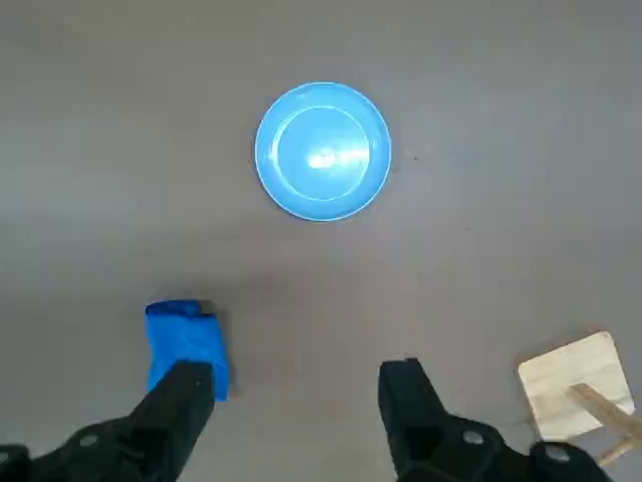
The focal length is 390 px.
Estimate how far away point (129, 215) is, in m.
0.594
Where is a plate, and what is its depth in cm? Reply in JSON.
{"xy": [322, 146], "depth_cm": 57.5}
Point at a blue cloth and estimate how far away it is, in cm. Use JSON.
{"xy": [184, 333], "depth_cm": 58.9}
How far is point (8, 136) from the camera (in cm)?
57.4
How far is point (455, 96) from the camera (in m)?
0.573
